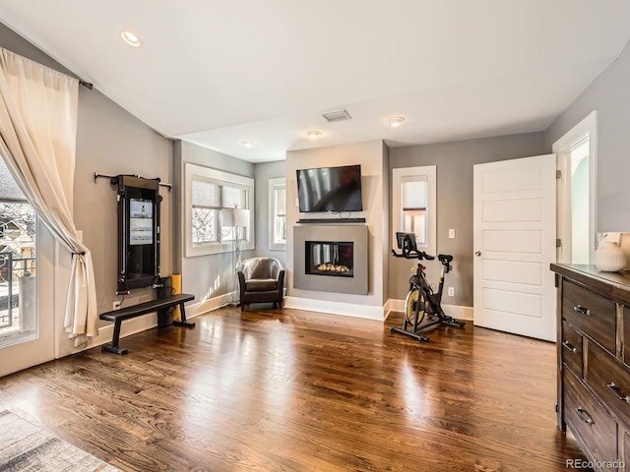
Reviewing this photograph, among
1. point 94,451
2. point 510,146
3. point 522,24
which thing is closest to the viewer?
point 94,451

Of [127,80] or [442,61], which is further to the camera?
[127,80]

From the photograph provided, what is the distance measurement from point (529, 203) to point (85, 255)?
15.6ft

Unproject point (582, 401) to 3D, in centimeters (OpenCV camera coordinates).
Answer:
(134, 83, 153)

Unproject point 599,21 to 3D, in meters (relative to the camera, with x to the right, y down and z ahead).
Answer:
(1.80, -1.36, 1.92)

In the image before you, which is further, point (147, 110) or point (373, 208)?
point (373, 208)

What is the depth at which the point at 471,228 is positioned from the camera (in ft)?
13.4

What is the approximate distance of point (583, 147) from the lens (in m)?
3.37

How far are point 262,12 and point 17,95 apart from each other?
2.15m

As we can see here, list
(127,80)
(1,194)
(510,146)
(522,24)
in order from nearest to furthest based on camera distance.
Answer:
(522,24) < (1,194) < (127,80) < (510,146)

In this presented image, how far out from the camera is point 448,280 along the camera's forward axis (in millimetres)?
4223

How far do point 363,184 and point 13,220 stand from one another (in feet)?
12.1

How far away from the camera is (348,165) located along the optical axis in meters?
4.26

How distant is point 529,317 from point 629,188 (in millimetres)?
1911

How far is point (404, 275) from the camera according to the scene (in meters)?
4.48

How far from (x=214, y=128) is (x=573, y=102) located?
145 inches

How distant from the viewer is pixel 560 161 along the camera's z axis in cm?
329

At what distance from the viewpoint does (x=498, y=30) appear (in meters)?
2.04

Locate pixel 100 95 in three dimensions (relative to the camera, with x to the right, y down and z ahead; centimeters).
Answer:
(-228, -149, 324)

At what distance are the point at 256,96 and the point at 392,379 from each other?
281 cm

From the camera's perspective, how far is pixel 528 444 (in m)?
1.70

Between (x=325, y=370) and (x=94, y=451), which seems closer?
(x=94, y=451)

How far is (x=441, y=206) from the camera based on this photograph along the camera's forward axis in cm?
425
